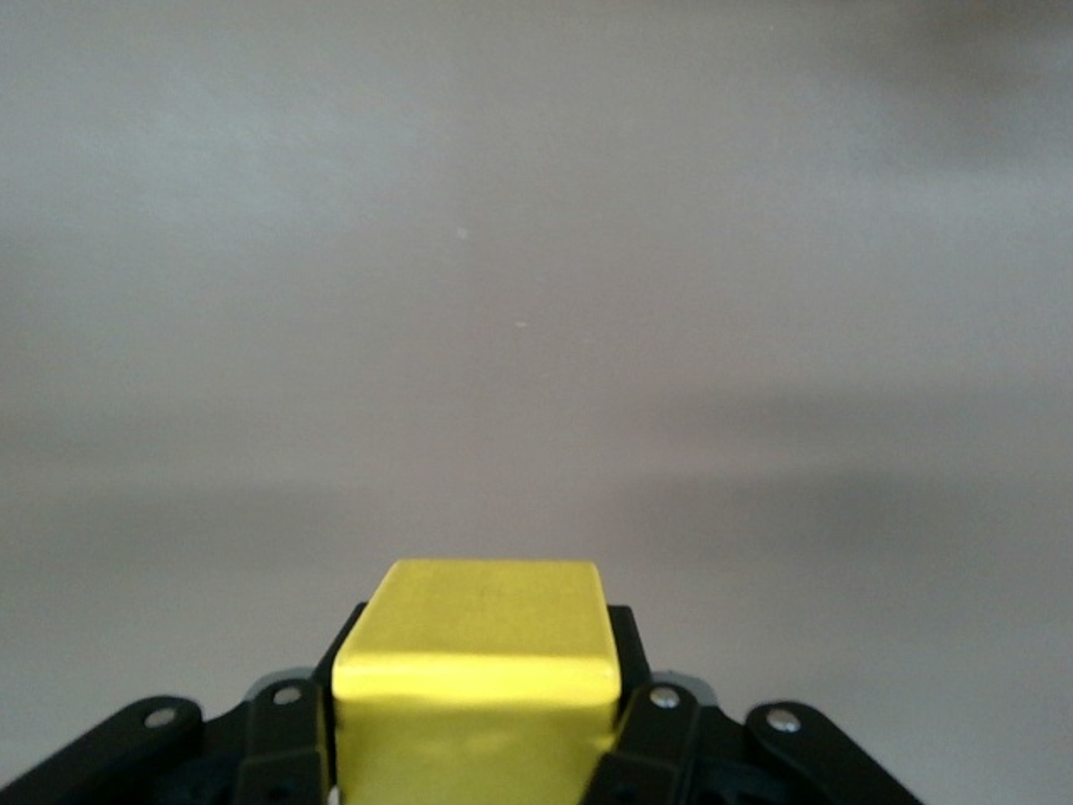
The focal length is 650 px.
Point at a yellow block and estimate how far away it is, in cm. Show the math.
Position in the image: (475, 675)
Edge pixels: (332, 682), (619, 682)
Span in pixels = 619 - 332 = 287 px
Physical span ~ 5.3 cm
Depth = focal length * physical span / span in pixels = 650 * 5.3 / 287 = 12.0 cm
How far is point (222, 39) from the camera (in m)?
0.39
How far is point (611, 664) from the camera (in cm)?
12.3
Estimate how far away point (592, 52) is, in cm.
38.6
